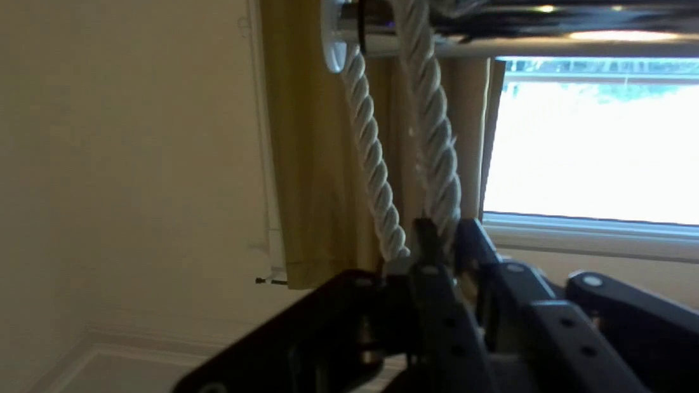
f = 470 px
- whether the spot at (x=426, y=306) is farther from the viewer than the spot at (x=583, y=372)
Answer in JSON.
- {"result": true}
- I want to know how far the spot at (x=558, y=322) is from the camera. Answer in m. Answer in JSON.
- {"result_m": 0.096}
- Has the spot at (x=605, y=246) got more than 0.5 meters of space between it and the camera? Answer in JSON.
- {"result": true}
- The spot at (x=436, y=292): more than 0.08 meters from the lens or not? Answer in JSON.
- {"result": true}
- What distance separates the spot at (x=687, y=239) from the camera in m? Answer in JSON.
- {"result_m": 1.166}
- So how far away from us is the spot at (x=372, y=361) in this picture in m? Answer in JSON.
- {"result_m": 0.123}
